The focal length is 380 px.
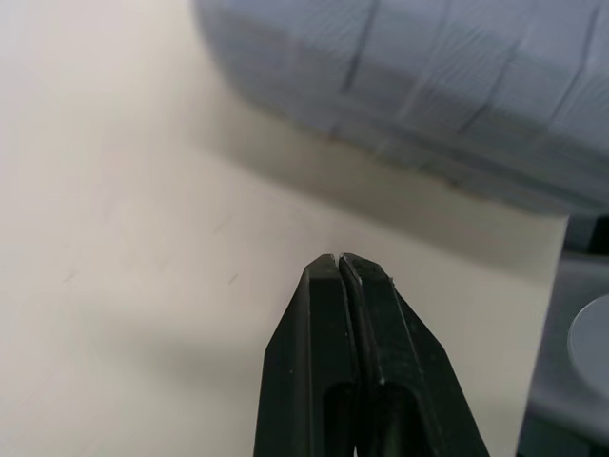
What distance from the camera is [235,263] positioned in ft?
0.34

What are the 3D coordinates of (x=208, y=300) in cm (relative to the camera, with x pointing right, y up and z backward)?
(-2.6, -1.9, -10.2)

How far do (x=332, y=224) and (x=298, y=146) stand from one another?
0.02m

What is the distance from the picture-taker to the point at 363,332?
6.4 cm

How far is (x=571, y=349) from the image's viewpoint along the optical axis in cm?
18.6

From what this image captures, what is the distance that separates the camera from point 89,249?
0.330ft

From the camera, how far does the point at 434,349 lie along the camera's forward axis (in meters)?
0.06

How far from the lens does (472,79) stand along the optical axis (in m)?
0.06

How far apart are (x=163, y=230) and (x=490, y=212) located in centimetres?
9.5

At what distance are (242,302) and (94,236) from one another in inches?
1.73

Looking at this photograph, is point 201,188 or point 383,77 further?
point 201,188

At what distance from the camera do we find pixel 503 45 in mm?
63

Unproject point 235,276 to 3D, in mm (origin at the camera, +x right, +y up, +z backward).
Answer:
(-19, -12, -103)

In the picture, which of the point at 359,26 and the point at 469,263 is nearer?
the point at 359,26

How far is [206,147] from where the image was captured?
103 millimetres

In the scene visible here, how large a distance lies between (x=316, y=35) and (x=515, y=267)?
0.09 m

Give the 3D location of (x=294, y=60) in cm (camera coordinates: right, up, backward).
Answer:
(-0.2, 3.3, -7.1)

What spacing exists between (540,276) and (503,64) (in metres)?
0.08

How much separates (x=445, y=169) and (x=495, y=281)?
3.9 centimetres

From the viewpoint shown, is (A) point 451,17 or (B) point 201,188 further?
(B) point 201,188

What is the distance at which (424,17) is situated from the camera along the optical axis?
62 mm
